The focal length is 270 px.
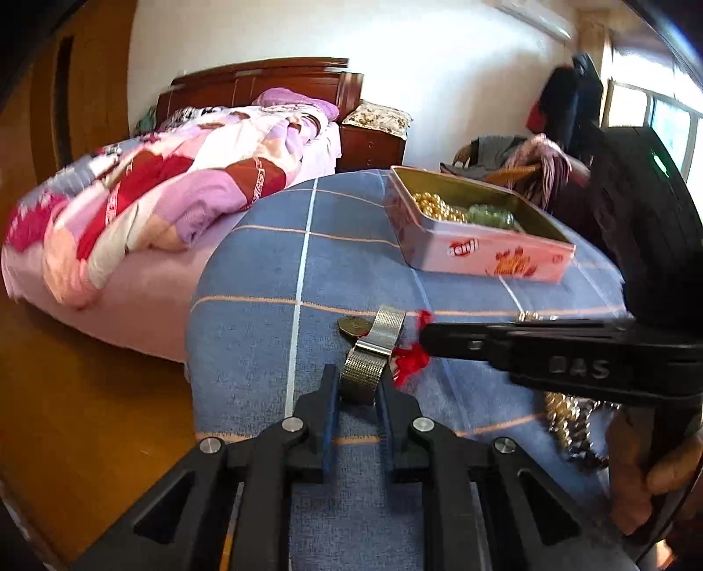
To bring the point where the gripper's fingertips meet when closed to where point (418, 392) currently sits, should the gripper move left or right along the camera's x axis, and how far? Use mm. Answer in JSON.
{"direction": "right", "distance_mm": 35}

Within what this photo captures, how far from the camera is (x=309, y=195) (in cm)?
28.2

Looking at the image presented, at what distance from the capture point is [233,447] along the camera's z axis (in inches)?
2.75

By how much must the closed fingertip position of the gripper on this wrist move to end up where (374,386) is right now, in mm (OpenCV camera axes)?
(9, 0, -21)

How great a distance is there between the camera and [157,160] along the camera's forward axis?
53.9 cm

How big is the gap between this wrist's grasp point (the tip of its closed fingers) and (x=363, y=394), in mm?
19

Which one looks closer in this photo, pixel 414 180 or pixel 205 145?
pixel 414 180

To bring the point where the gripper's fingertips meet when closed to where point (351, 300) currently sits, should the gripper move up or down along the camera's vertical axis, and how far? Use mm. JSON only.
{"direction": "up", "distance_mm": 37}

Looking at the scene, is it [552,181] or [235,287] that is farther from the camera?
[552,181]

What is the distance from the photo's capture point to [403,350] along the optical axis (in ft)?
0.489

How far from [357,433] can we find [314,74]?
8.187 feet

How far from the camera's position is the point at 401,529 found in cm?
7.9

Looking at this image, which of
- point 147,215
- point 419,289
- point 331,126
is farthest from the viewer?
point 331,126

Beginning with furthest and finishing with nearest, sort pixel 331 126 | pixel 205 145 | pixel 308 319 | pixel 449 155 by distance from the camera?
pixel 449 155 > pixel 331 126 > pixel 205 145 > pixel 308 319

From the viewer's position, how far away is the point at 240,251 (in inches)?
7.84

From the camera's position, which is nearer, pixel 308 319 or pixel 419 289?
pixel 308 319

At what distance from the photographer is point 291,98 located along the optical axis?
155.7 cm

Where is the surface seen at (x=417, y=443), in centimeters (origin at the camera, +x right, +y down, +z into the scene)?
(1.9, 4.3, 7.3)

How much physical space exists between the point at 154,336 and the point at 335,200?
0.586 m

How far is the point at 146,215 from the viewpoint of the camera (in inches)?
15.42

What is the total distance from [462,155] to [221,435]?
1740mm

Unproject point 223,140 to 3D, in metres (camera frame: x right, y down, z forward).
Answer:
(-0.406, -0.504, 0.654)

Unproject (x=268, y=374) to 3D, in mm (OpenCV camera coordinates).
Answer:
(-43, 36, 127)

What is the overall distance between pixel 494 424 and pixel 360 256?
16.0 cm

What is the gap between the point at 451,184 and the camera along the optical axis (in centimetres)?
31.5

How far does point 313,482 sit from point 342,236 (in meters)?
0.204

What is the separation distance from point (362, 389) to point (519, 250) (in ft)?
0.661
